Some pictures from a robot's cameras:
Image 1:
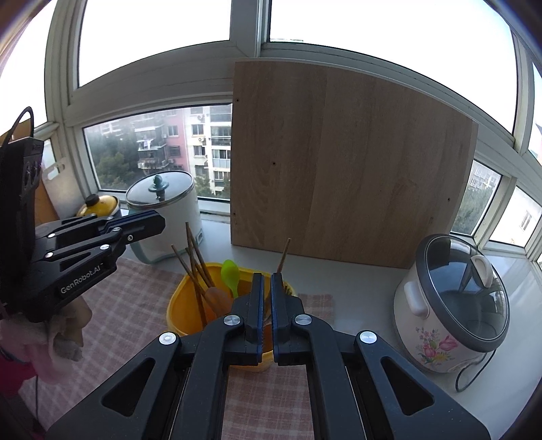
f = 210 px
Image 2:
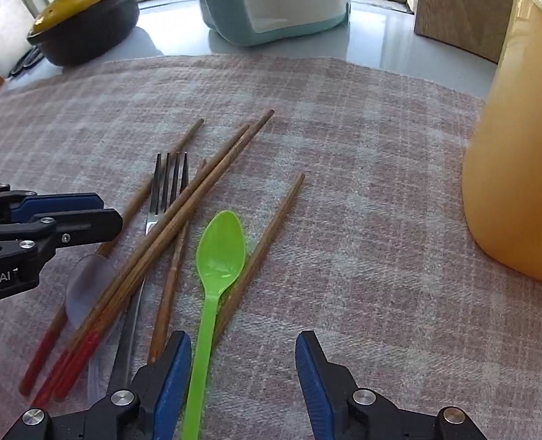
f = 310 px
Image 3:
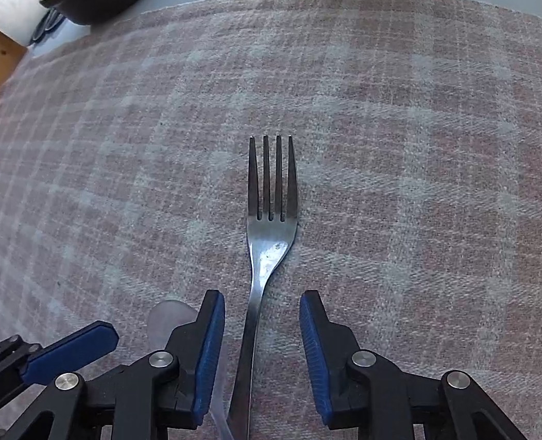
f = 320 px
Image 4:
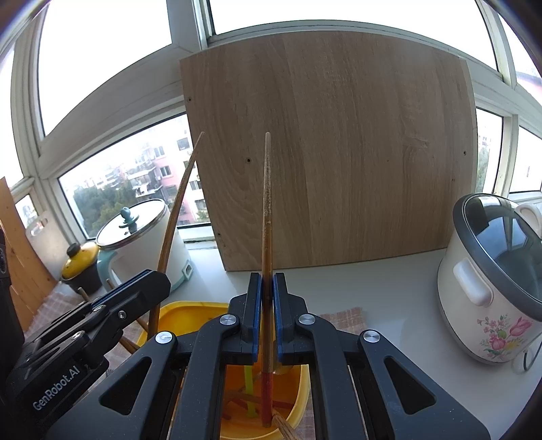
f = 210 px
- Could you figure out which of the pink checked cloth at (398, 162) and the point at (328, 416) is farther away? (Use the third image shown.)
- the pink checked cloth at (398, 162)
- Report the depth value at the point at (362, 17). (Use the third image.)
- about 16.3 cm
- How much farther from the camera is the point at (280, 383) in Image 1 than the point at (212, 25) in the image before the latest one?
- 5.3 cm
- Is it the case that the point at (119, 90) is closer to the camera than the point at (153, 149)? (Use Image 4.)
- yes
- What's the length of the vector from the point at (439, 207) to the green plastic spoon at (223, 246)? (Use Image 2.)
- about 12.7 cm
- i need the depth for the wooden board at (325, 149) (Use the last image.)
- about 28.8 cm
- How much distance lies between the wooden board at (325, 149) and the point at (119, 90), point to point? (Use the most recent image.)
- about 42.1 cm
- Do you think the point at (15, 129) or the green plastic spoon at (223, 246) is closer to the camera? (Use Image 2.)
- the green plastic spoon at (223, 246)
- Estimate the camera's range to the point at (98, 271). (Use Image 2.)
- about 15.7 cm
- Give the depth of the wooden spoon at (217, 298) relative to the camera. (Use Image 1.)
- about 24.6 cm
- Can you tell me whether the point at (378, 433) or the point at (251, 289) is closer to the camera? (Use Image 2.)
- the point at (378, 433)
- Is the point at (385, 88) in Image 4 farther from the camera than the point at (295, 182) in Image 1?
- no
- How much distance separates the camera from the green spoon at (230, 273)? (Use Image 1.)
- about 26.2 cm
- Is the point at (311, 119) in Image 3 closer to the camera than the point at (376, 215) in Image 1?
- yes
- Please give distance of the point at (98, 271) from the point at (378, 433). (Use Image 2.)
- about 16.2 cm
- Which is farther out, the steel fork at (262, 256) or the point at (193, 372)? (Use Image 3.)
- the steel fork at (262, 256)
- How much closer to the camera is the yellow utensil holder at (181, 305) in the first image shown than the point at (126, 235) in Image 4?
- 5.6 cm
